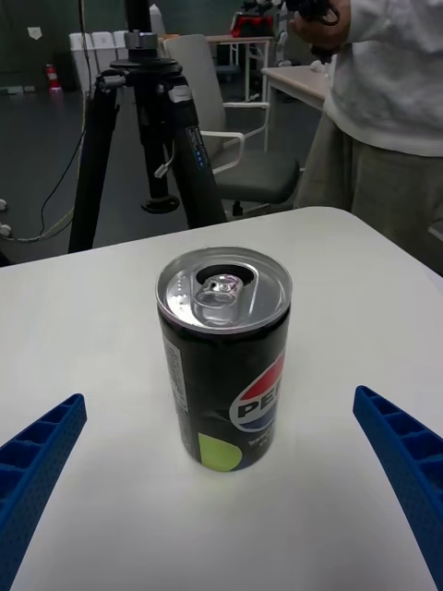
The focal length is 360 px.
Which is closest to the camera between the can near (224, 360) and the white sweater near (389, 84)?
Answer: can
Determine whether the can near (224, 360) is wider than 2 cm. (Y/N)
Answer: Y
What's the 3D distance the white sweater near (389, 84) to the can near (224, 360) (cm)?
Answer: 82.1
